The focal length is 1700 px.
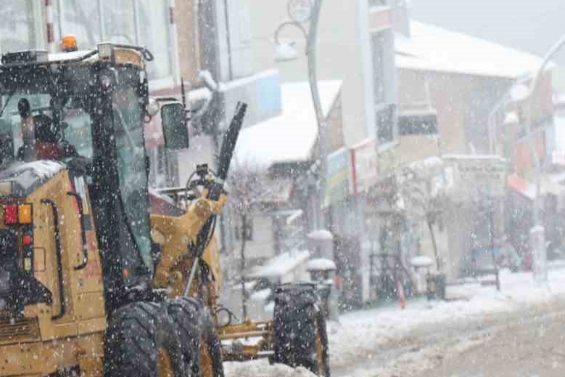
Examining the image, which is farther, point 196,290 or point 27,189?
point 196,290

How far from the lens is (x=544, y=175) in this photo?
209 ft

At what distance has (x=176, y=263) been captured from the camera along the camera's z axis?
14.2 m

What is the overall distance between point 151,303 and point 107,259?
66 centimetres

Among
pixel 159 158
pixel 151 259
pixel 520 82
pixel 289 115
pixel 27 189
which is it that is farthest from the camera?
pixel 520 82

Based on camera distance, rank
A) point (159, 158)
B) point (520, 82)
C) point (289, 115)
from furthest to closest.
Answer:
point (520, 82)
point (289, 115)
point (159, 158)

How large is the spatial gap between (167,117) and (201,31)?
21554 millimetres

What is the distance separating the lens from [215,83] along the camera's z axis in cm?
3391

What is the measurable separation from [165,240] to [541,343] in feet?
28.2

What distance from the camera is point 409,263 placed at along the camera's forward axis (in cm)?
4708

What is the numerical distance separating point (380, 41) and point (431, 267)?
30.4 ft

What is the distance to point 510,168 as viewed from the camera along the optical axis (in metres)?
60.4

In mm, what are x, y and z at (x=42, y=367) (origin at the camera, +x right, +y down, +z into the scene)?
(-1602, 1195, 11279)

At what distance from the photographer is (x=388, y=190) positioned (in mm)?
46739

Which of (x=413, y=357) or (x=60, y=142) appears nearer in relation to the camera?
(x=60, y=142)

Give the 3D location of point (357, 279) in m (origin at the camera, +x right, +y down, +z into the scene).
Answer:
(1.92, 2.33, 43.83)

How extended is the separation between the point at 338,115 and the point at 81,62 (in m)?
27.7

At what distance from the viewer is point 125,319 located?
11.8 meters

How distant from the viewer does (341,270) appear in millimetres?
39157

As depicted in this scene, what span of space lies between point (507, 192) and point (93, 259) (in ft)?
157

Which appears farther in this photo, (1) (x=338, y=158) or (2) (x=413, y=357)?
(1) (x=338, y=158)

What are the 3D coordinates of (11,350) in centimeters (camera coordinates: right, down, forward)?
(-181, 108, 1125)

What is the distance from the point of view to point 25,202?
11.2 meters
